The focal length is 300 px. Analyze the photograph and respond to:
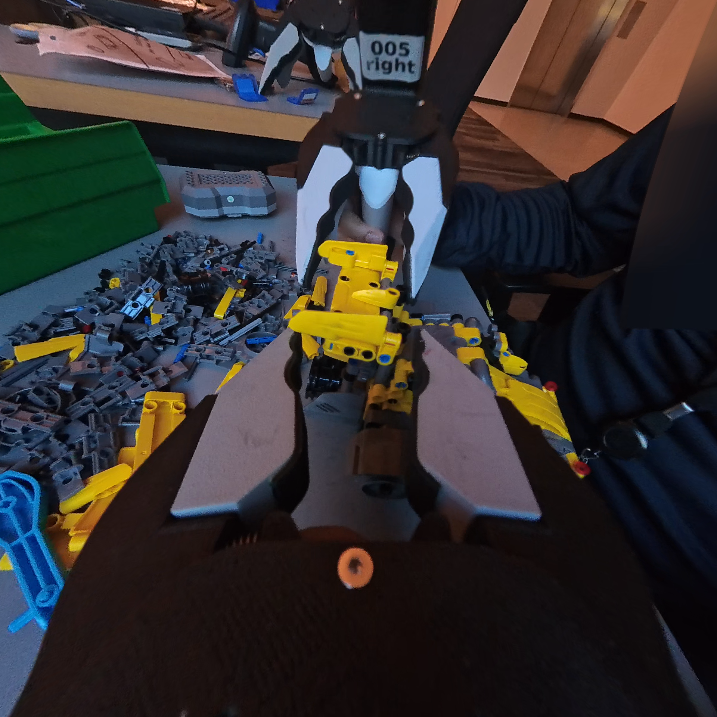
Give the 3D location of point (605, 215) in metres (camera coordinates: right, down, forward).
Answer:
(0.270, -0.156, 0.329)

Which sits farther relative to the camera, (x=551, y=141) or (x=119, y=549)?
(x=551, y=141)

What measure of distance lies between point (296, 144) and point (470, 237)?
331 millimetres

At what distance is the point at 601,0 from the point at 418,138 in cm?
657.3

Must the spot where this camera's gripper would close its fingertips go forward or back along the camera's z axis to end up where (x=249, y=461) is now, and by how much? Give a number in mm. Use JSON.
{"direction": "back", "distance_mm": 81}

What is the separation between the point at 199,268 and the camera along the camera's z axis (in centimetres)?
29.7

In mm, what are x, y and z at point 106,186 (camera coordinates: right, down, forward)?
(-227, -154, 271)

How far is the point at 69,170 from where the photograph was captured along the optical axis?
24.3 centimetres

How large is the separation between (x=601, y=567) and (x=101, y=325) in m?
0.303

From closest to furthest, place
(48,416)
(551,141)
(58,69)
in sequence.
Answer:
(48,416) → (58,69) → (551,141)

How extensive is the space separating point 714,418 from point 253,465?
306 millimetres

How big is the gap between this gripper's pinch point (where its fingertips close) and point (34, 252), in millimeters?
298

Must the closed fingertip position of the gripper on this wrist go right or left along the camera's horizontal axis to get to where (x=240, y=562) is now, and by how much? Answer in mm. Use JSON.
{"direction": "left", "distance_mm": 20}

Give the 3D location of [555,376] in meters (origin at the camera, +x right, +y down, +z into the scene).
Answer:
(0.206, 0.019, 0.314)

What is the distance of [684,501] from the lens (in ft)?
0.730

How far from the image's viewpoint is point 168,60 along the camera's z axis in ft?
1.405

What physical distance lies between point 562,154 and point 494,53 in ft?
12.651

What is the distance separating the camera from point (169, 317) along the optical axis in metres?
0.238

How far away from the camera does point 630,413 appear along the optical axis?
0.250 meters

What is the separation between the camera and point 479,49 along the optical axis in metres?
0.789

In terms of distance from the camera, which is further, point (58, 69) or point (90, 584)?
point (58, 69)

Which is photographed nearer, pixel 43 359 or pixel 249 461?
pixel 249 461

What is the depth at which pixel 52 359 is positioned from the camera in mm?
214

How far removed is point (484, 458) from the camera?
0.072m

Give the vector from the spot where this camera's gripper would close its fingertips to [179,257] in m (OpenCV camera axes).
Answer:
(-0.176, -0.084, 0.143)

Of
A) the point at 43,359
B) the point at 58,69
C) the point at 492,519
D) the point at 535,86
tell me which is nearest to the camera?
the point at 492,519

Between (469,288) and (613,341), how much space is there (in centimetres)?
14.5
